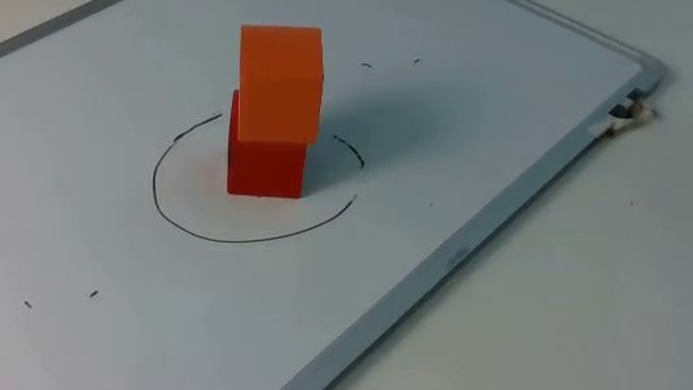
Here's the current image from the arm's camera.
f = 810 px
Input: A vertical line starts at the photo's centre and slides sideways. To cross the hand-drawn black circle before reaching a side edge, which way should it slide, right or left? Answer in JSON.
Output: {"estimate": "left"}
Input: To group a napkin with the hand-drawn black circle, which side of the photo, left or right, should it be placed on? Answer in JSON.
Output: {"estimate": "left"}
